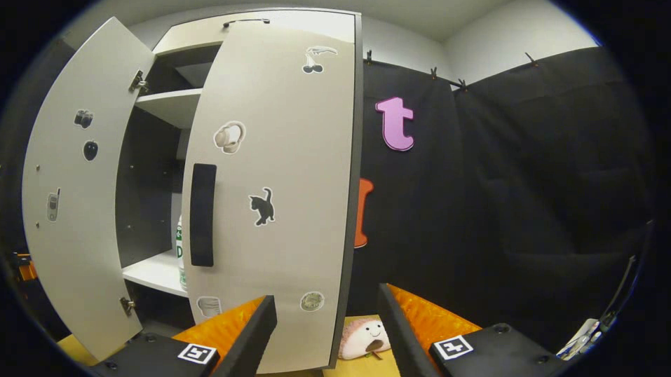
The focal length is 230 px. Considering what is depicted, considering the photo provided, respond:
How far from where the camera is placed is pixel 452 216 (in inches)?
40.04

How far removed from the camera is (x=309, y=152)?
0.362m

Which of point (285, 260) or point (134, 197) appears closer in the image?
point (285, 260)

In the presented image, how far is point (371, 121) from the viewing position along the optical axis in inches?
39.73

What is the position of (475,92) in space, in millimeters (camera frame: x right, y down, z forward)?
(855, -665, 1045)

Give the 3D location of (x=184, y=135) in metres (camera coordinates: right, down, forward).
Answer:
(-0.527, -0.220, 0.639)

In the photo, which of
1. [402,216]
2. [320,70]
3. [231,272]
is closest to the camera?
[231,272]

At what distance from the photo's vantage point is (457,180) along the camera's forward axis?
1.048m

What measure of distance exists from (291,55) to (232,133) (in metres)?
0.221

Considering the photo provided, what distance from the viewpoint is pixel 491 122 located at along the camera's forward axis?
0.947 meters

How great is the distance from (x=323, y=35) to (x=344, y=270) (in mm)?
560

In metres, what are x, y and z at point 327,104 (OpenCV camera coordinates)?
(-0.012, -0.173, 0.379)

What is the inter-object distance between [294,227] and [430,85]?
1291 millimetres

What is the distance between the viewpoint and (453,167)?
3.452 feet

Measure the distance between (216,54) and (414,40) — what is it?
2041 millimetres

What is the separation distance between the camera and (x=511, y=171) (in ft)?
2.711

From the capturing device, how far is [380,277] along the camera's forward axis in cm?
92.8

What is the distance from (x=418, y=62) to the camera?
4.720ft

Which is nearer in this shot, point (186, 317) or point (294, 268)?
point (294, 268)

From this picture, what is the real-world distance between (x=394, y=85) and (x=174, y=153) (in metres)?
1.114

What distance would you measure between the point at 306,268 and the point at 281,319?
0.409ft

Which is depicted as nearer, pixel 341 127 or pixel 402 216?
pixel 341 127

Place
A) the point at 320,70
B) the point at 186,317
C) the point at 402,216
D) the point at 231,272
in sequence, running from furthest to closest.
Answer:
the point at 402,216 → the point at 186,317 → the point at 320,70 → the point at 231,272
